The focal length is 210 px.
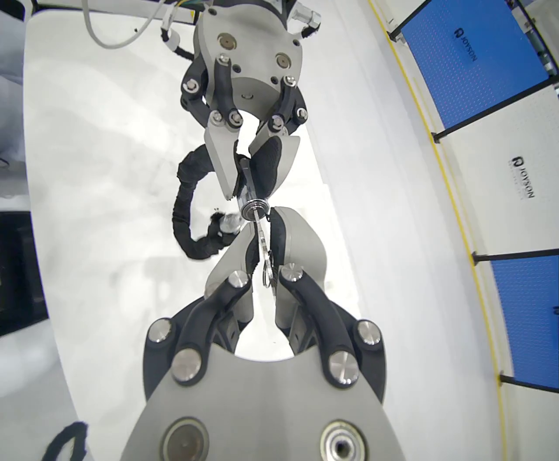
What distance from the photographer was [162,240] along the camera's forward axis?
0.377 metres

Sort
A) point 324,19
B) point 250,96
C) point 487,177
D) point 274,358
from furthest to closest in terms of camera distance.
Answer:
point 487,177
point 324,19
point 274,358
point 250,96

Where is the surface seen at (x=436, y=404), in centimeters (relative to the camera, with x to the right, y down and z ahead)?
(128.0, 143.8, 146.8)

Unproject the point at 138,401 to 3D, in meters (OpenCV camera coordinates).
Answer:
(-0.216, 0.290, 0.312)

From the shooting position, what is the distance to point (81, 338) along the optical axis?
298 millimetres

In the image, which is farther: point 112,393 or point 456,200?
point 456,200

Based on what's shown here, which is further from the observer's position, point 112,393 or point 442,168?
point 442,168

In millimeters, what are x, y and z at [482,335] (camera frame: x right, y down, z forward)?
(2259, 1230, 2027)

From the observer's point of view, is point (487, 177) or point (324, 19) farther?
point (487, 177)

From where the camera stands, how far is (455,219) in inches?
86.43

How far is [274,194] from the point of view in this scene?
460 millimetres

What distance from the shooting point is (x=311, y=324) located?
7.0 cm

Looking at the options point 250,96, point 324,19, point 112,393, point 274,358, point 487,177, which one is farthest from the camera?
point 487,177

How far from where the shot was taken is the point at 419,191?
1934mm

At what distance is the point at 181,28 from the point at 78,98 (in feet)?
0.967

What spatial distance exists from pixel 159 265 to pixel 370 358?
15.25 inches

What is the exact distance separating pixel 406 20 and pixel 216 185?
11.055 ft

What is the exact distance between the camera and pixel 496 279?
2.149 meters

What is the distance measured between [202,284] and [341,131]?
156.7 centimetres

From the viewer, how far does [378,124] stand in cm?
183.8

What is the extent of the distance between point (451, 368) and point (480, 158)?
83.94 inches

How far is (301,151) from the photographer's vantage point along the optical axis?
56.6 centimetres

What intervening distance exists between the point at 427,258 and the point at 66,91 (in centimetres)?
231.6
